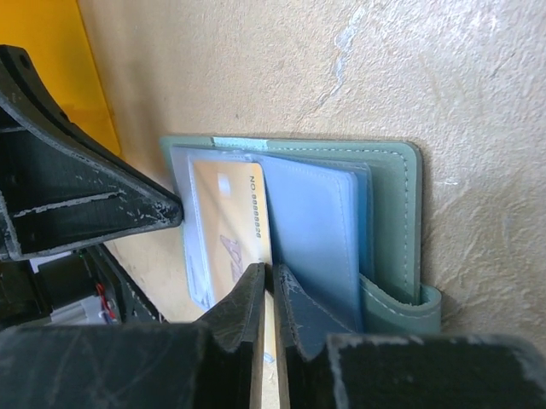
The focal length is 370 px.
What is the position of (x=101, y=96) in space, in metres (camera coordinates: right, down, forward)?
(-0.129, -0.082, 0.281)

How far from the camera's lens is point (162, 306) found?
33.2 centimetres

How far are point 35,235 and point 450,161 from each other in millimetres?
192

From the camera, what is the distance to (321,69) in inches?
4.44

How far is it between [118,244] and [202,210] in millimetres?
249

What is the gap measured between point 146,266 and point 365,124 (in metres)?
0.280

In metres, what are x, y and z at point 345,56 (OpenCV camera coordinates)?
(0.020, -0.042, 0.105)

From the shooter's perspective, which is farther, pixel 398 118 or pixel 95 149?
pixel 95 149

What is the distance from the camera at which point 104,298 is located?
484mm

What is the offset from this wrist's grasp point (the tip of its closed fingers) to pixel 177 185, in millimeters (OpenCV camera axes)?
(-52, -39, 60)

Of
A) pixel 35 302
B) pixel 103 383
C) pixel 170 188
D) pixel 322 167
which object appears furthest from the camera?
pixel 35 302

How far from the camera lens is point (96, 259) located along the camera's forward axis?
46.9cm

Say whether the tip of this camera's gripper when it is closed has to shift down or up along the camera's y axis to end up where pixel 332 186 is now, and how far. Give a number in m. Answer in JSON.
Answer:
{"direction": "up", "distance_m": 0.034}

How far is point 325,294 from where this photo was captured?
12.4cm

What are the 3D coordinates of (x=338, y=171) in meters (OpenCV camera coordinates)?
(0.019, -0.010, 0.109)

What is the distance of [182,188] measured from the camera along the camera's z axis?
0.204m

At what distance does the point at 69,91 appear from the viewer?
0.869 feet

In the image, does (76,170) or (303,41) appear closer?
(303,41)

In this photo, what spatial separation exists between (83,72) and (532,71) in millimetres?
285

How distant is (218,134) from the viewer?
17.0cm

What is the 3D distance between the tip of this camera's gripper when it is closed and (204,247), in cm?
6.1

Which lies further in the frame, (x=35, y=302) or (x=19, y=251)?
(x=35, y=302)

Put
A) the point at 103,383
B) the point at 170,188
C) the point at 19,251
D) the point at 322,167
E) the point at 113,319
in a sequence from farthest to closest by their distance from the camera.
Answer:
the point at 113,319 → the point at 170,188 → the point at 19,251 → the point at 322,167 → the point at 103,383

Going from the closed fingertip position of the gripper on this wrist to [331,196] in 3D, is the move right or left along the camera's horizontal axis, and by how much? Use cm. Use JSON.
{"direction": "right", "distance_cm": 1.9}

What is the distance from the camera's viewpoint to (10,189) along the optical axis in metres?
0.174

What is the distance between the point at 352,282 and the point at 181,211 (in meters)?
0.122

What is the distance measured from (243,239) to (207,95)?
6.7 centimetres
